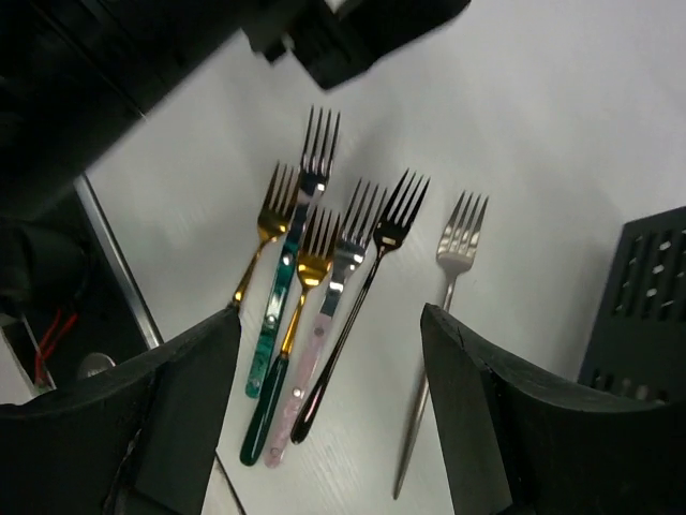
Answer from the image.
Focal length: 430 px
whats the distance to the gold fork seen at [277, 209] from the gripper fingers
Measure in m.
About 0.177m straight-line.

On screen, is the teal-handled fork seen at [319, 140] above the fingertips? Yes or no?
Yes.

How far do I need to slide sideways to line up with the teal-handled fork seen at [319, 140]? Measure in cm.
Estimate: 1.2cm to the left.

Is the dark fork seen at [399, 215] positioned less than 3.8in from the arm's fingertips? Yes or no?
No.

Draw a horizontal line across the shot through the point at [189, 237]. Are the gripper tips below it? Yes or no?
Yes.

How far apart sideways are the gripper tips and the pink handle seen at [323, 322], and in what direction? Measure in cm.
Should be 1.0cm to the left.

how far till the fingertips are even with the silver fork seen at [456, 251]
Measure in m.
About 0.121m.

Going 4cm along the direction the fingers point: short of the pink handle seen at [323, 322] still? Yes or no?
Yes.

